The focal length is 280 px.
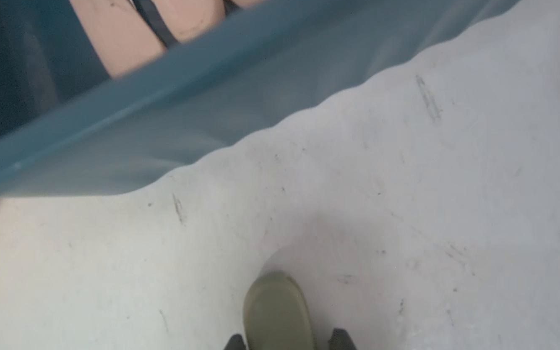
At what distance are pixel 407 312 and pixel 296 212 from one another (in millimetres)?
47

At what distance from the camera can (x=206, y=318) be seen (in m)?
0.10

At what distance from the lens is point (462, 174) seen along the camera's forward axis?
0.10m

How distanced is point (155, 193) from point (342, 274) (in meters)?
0.08

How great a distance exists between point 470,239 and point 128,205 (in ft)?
0.41

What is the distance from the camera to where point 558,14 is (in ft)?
0.35

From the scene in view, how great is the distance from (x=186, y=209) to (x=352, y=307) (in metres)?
0.07

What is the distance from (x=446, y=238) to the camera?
0.10 m

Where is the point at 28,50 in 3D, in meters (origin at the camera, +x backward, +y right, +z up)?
(-0.123, -0.117, 0.054)

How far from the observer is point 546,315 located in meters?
0.09

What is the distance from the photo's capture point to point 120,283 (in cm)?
10.6

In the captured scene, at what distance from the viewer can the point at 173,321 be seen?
0.10m

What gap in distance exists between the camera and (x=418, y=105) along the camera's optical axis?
10.6 cm

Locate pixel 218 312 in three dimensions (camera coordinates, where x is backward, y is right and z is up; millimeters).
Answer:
(-100, -23, -47)

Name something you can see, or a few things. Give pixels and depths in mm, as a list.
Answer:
- grey-green knife (276, 302): 91 mm
